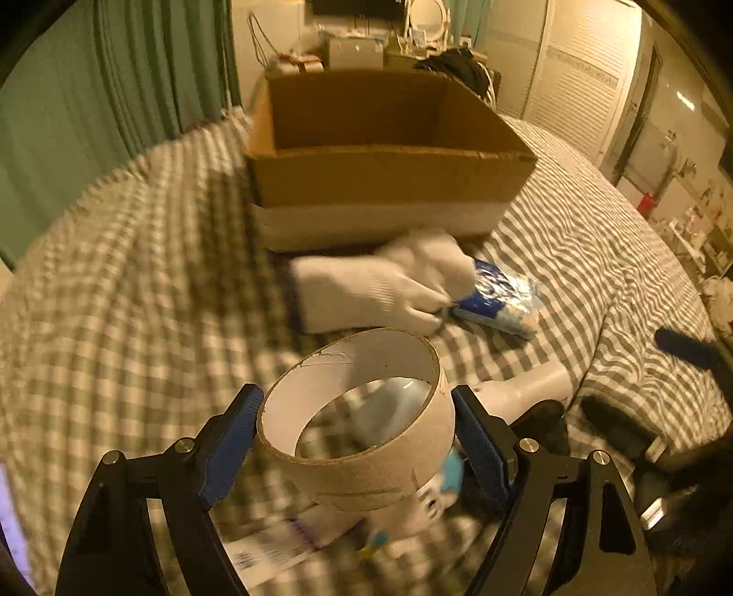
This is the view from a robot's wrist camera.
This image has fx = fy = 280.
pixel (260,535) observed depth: 4.6 in
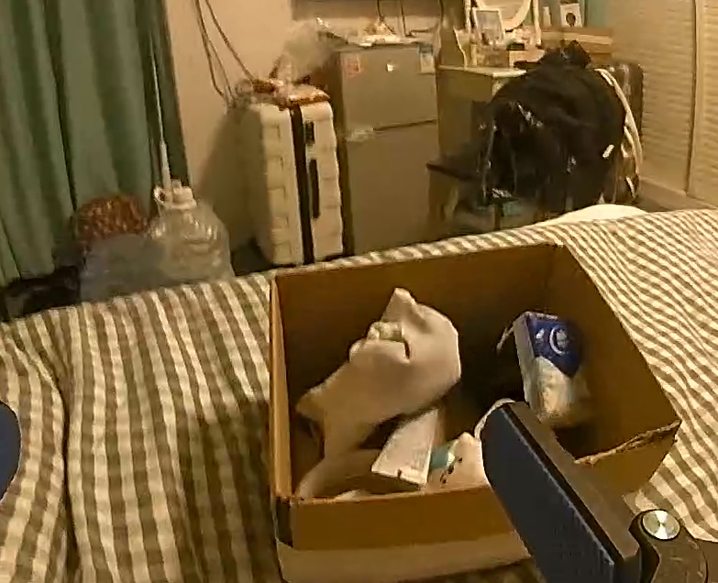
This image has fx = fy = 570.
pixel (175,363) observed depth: 17.2 in
